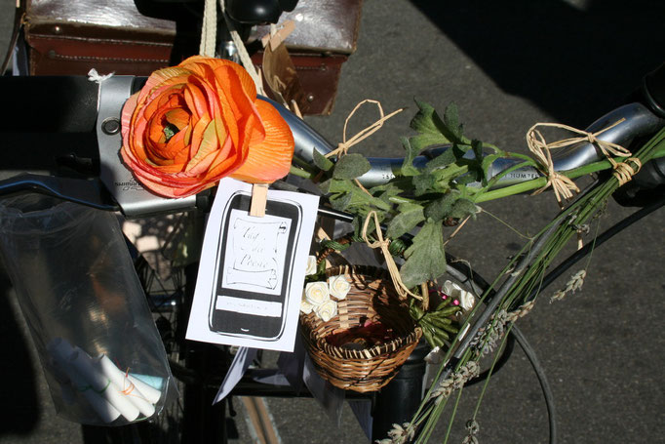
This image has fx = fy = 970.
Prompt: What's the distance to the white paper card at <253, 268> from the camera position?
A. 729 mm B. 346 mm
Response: A. 729 mm

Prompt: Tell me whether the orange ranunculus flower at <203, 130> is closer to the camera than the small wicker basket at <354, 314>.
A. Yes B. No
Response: A. Yes

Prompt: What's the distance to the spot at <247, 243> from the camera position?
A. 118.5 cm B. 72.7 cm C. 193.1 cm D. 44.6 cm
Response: B. 72.7 cm

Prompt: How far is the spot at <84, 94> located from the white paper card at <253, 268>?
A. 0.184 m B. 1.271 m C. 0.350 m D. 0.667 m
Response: A. 0.184 m

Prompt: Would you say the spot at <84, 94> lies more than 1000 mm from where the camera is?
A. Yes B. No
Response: B. No

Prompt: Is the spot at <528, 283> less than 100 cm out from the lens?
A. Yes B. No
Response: A. Yes

